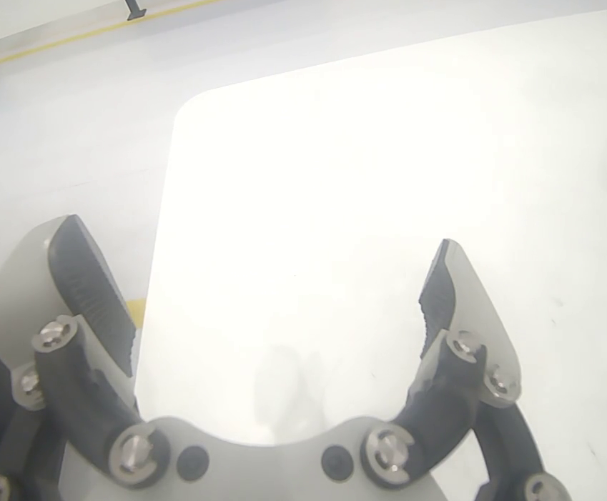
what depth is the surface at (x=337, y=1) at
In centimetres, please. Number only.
202.2
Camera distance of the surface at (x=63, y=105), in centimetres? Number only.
189.1
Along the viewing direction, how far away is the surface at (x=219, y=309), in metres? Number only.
0.282
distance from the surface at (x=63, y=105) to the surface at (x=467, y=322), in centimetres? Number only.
251.9
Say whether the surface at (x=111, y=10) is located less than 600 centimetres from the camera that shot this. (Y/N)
Y
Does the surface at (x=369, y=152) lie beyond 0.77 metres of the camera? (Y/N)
N
